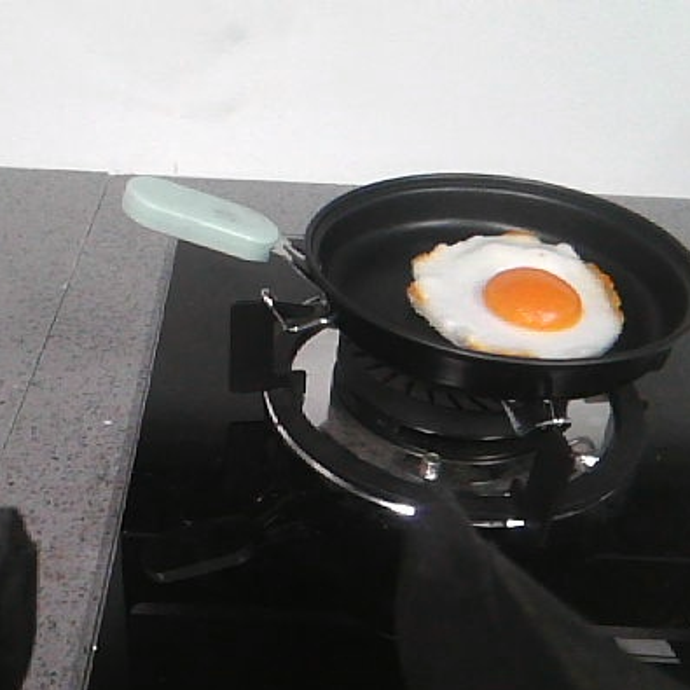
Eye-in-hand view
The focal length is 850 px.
[request] If the robot shifts sideways to the camera's left, does it go away from or toward the pale green pan handle?
[reply] toward
[request] Of the two upright gridlines in a rule-of-thirds overlay, which one, left or right, is closer to the pale green pan handle?
[reply] left
[request] Which side edge, right or left, would the fried egg at [521, 296] leave the frame through if it took the shortest horizontal path out?
[reply] right
